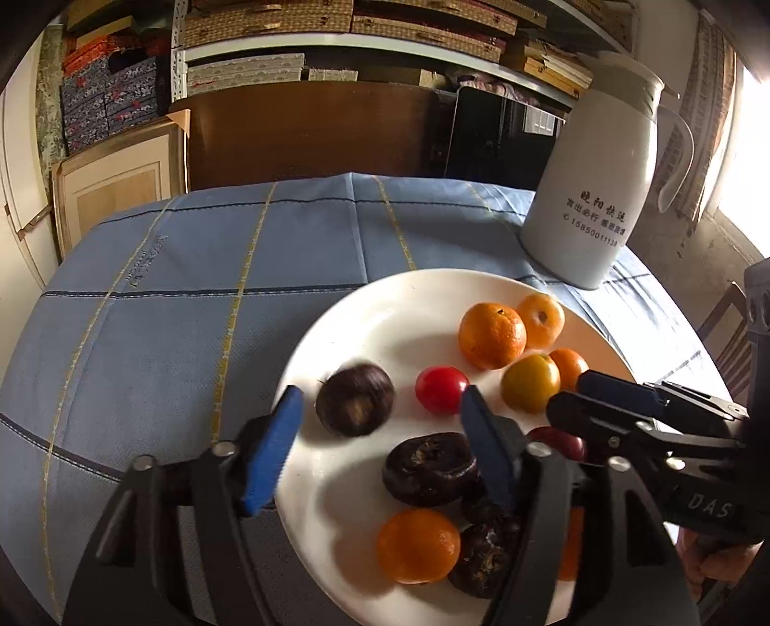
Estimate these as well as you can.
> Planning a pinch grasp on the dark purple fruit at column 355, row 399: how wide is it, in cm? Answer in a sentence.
The real width of the dark purple fruit at column 355, row 399 is roughly 4.3 cm.
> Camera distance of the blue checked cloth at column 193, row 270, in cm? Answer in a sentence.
From where the picture was taken, the blue checked cloth at column 193, row 270 is about 24.0 cm away.
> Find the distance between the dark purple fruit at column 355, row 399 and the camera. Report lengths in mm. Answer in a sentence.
The distance from the camera to the dark purple fruit at column 355, row 399 is 141 mm.
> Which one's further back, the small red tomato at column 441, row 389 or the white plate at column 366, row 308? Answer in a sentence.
For the small red tomato at column 441, row 389 versus the white plate at column 366, row 308, the deeper object is the white plate.
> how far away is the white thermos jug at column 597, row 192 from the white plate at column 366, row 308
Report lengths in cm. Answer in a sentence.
The distance from the white plate at column 366, row 308 to the white thermos jug at column 597, row 192 is 27.4 cm.
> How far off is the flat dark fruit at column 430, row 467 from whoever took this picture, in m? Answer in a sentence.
Along the camera's viewing axis, the flat dark fruit at column 430, row 467 is 0.112 m out.
